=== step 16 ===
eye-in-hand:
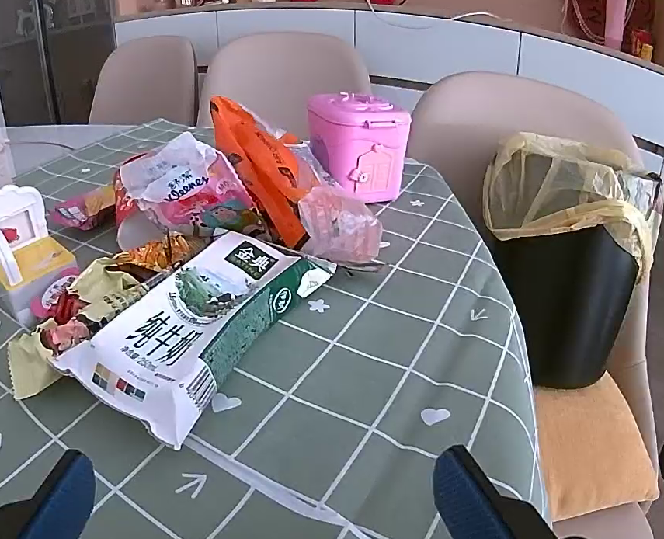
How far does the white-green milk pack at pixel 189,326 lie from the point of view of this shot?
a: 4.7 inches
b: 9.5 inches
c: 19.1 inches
b
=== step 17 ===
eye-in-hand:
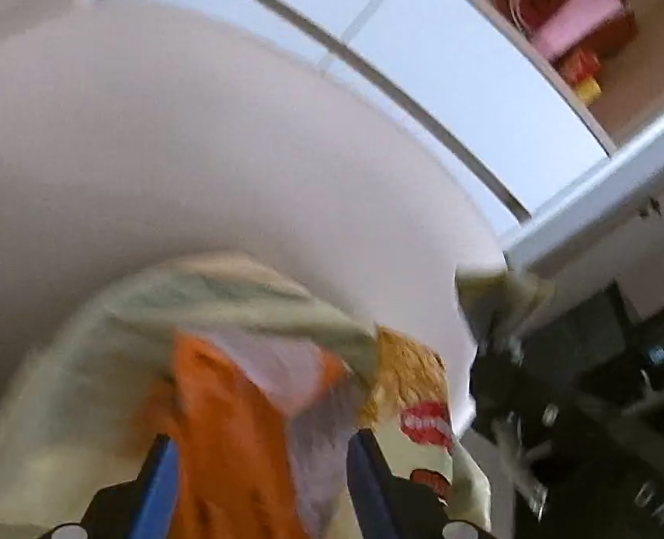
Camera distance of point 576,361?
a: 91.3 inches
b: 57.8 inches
b
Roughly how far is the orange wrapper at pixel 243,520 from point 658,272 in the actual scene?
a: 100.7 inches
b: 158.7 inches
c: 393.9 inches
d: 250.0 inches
a
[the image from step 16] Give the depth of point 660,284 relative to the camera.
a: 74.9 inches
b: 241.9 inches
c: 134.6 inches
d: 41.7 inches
a
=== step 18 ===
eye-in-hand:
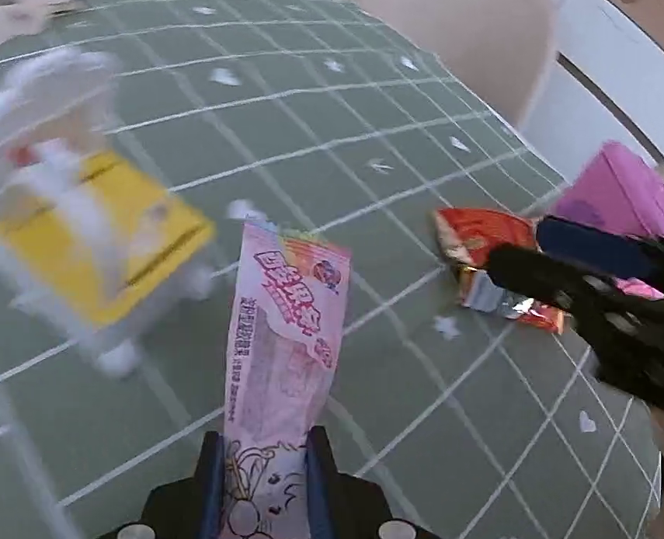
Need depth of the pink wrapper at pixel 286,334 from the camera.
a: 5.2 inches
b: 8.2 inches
a
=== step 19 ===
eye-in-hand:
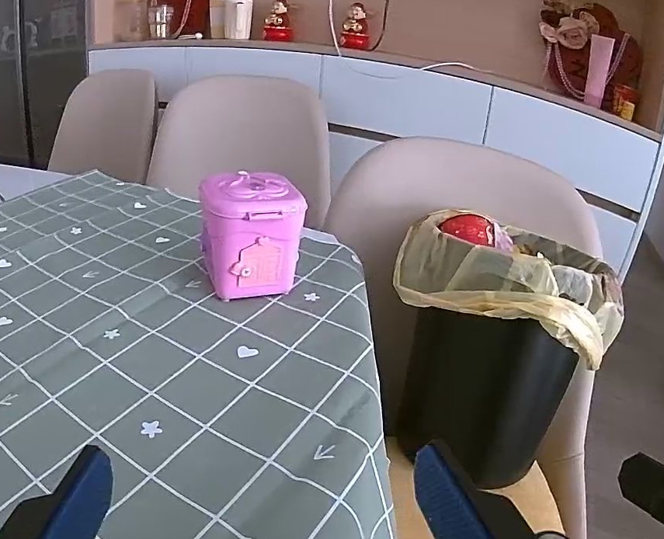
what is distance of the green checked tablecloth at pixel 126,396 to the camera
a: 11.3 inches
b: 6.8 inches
a
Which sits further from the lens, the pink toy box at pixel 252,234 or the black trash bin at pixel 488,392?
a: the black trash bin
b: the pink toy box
a
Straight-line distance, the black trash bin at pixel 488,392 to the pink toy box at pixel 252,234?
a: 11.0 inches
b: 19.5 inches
a
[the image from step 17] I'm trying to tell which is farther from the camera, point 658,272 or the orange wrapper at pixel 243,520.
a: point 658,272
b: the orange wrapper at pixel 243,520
a
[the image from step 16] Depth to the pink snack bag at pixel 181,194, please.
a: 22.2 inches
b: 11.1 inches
b
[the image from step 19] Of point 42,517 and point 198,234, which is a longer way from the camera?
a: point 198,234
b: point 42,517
a
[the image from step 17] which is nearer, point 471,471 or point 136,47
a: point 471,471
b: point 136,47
b
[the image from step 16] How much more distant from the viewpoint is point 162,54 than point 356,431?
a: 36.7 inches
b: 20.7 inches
a
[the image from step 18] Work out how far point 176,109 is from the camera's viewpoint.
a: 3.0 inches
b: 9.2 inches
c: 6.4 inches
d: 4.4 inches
b
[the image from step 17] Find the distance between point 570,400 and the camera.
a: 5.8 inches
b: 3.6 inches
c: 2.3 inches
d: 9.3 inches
a
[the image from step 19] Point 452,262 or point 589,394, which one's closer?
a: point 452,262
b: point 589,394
a
